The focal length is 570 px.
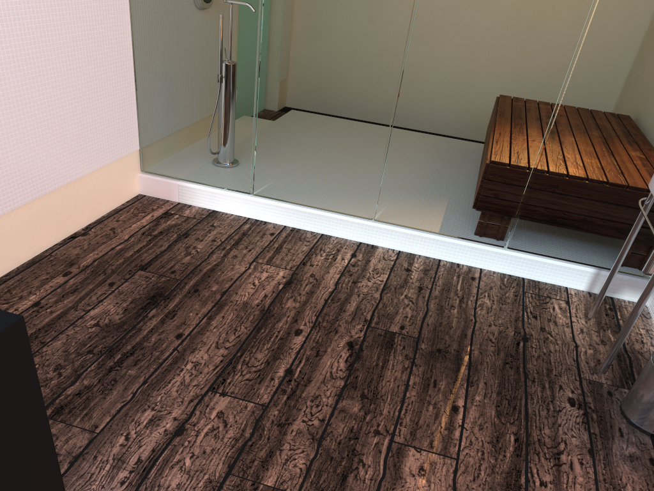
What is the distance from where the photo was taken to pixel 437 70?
2496 mm

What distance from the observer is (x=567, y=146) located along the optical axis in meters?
2.50

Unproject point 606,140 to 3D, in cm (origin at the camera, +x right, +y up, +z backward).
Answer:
(121, 55, -244)

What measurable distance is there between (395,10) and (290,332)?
144 centimetres

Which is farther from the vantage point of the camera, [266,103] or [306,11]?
[266,103]

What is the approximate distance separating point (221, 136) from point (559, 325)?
1.89 m

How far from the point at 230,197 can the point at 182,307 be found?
94 centimetres

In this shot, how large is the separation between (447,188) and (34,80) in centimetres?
186

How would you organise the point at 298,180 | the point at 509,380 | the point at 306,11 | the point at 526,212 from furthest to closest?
the point at 298,180 → the point at 526,212 → the point at 306,11 → the point at 509,380

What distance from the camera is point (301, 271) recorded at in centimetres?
268

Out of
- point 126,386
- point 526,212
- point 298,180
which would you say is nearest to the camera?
point 126,386

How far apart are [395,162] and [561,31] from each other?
35.1 inches

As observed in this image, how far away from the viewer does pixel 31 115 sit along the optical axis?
2306 mm

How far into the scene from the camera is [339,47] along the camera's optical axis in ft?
8.43

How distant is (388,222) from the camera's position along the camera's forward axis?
9.63 feet

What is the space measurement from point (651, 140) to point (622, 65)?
35cm

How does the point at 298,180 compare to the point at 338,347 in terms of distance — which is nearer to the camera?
the point at 338,347

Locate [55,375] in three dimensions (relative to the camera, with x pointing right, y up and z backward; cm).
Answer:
(-92, -36, -191)

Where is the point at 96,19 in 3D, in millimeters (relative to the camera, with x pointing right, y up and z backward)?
(-1038, 1116, -2543)

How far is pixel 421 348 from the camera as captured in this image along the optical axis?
2.26 metres

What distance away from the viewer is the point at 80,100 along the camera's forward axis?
2570 millimetres

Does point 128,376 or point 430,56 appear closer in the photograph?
point 128,376

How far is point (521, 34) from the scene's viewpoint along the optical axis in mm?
2340
